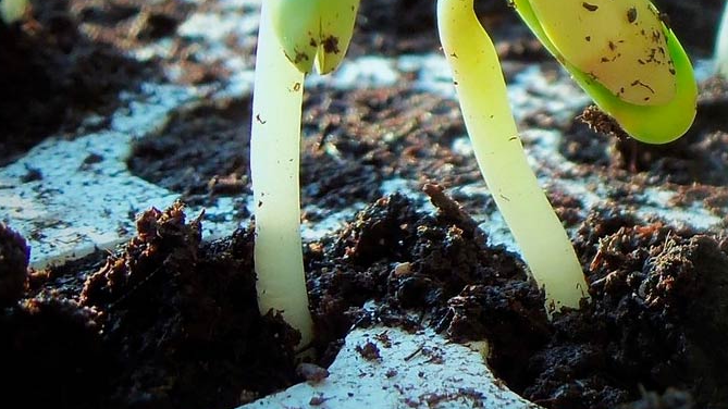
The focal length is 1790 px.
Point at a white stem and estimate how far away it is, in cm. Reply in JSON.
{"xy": [276, 183], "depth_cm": 16.9}
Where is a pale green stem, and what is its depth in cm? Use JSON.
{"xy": [503, 132], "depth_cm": 17.0}
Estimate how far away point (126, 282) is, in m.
0.170
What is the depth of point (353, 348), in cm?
17.3
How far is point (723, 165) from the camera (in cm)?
21.0
